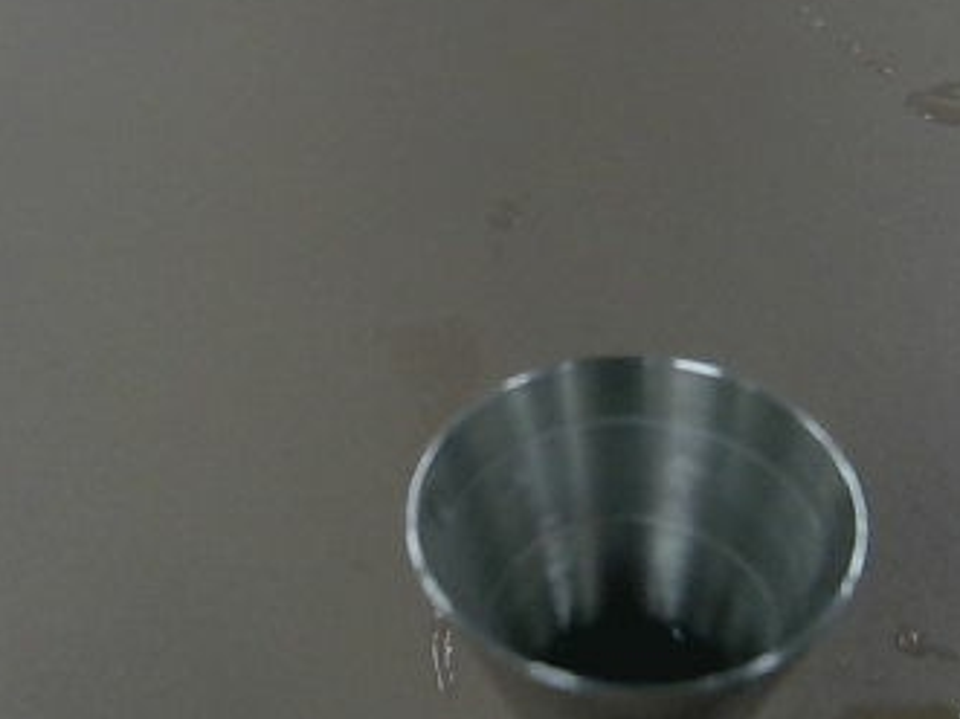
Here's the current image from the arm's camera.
How far is the jigger cup from me, looking through this camera?
Answer: About 17 cm.
The jigger cup — how wide is it in reality?
Answer: Approximately 4 cm.
